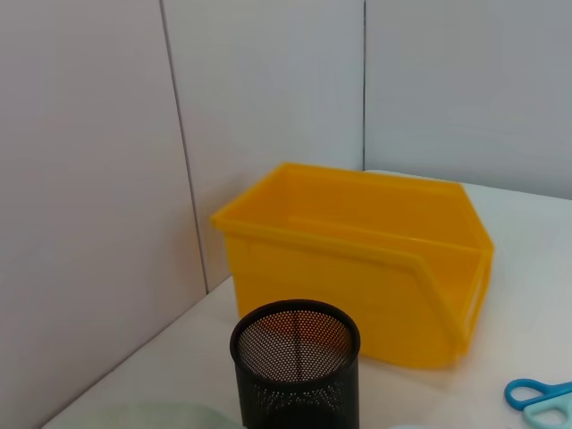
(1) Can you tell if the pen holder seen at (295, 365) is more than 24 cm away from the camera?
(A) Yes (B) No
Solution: A
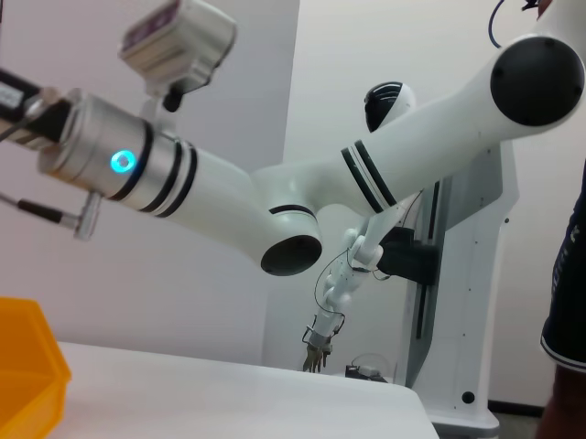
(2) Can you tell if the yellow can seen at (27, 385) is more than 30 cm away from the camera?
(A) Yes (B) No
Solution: A
